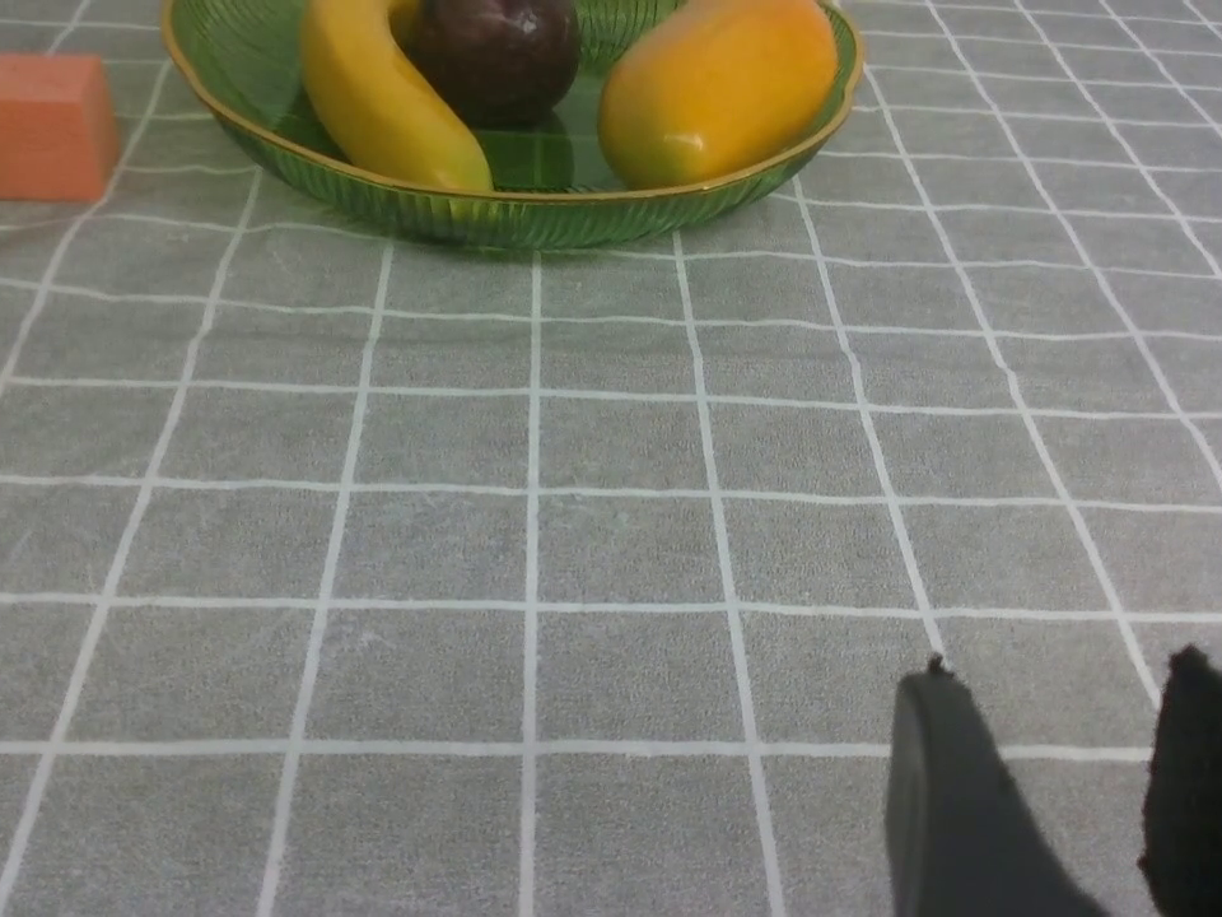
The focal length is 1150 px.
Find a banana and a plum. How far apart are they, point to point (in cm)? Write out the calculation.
Banana: pixel (388, 119), depth ≈ 37.9 cm
Plum: pixel (490, 49), depth ≈ 40.8 cm
Difference across the image ≈ 4.6 cm
Depth difference = 40.8 − 37.9 = 2.9 cm
Total distance = √(difference across the image² + depth difference²) = √(4.6² + 2.9²) = 5.4 cm
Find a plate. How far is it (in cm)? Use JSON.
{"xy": [558, 205], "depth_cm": 35.4}
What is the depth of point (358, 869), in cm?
22.6
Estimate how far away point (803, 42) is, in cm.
40.0
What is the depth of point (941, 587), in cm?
29.0
